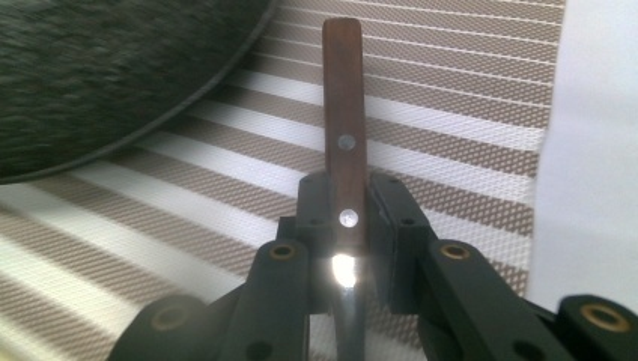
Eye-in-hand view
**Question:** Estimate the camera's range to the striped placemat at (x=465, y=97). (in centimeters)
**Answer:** 13.4

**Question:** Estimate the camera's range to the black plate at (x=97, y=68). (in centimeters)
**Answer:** 16.3

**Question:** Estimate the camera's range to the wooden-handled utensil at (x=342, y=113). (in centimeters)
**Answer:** 9.9

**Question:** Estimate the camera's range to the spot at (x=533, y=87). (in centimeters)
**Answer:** 13.2

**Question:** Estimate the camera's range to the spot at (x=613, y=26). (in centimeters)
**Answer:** 14.1

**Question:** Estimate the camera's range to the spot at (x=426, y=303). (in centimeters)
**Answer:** 6.9

